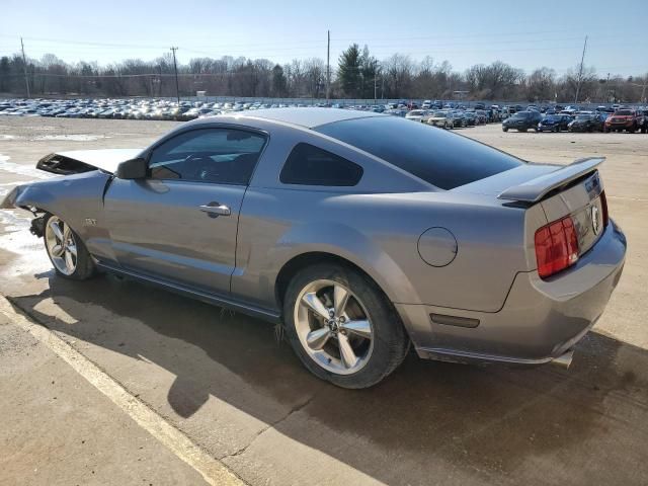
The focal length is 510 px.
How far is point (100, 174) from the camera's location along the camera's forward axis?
413 centimetres

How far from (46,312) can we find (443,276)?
128 inches

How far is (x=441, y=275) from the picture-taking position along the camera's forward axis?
7.89 ft

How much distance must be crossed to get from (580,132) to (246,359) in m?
38.4

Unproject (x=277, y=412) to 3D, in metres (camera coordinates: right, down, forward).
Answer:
(-0.25, 0.91, 2.75)

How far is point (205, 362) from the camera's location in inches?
129

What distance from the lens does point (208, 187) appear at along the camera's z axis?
3.34m

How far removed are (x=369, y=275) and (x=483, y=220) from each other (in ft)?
2.17

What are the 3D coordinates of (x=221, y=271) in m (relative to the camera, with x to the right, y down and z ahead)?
(-0.66, 0.18, 3.29)

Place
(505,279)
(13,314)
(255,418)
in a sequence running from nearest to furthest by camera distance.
(505,279)
(255,418)
(13,314)

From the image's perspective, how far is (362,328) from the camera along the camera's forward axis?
2.78 m

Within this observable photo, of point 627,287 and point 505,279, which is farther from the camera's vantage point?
point 627,287

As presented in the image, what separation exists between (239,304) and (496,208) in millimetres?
1735

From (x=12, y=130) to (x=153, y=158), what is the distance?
33.1 metres

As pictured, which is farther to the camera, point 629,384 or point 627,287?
point 627,287

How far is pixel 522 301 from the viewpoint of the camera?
2.27 m

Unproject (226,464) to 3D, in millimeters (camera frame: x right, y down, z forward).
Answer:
(-447, 1011, 2350)

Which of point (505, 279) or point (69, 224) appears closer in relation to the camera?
point (505, 279)

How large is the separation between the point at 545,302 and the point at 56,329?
331 cm

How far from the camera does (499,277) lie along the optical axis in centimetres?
228

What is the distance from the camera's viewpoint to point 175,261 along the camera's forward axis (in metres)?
3.56

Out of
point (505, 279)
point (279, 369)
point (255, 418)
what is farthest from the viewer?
point (279, 369)

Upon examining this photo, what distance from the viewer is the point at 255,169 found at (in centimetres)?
316
